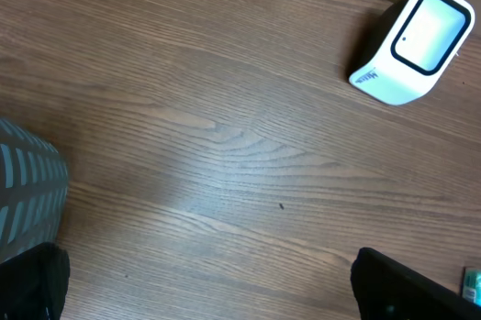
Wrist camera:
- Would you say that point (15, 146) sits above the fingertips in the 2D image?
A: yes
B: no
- A
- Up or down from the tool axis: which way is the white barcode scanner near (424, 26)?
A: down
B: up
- B
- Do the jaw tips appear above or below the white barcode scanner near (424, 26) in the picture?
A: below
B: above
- A
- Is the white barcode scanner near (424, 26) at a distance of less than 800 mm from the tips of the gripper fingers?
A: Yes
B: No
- A
